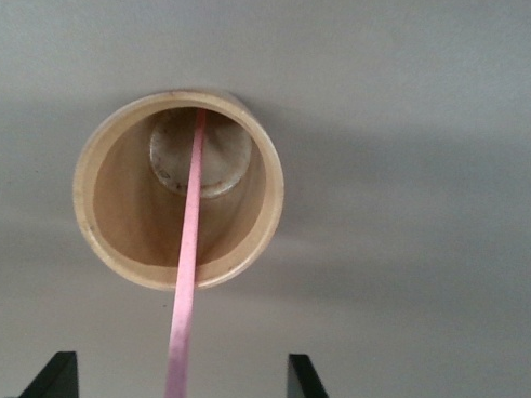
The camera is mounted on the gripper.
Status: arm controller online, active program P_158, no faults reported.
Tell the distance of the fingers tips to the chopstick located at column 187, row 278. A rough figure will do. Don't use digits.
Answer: Three centimetres.
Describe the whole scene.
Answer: A round, tan cup sits on a plain grey surface, seen from above. A thin pink stick rests inside it and extends over the rim toward the bottom of the photo. Two dark gripper fingers show at the bottom edge, and soft shadows fall to the right of the cup.
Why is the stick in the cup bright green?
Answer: The stick isn't green; it is pink.
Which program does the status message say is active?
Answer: The active program is P_158.
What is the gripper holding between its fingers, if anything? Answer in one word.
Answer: Nothing
